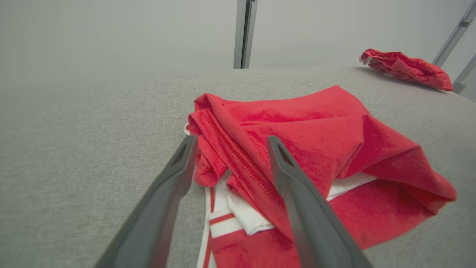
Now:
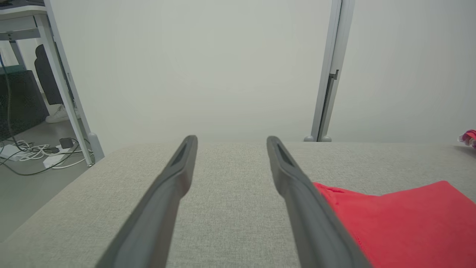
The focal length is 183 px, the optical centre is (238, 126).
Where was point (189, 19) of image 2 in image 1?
out of view
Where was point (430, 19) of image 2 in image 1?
out of view
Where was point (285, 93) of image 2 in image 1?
[200, 17]
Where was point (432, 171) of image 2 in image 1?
[330, 84]
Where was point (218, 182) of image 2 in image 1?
[85, 115]
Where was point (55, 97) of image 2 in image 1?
out of view
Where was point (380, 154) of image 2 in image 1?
[287, 74]
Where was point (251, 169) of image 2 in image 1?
[138, 97]
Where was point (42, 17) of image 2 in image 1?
out of view
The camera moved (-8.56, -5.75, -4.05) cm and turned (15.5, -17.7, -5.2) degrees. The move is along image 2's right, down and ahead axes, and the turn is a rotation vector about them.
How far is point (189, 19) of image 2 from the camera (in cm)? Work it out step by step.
Match in image 1: out of view, so can't triangulate
Depth ≈ 62.2 cm
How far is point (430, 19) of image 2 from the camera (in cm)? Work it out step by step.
Match in image 1: out of view, so can't triangulate
Depth ≈ 56.3 cm
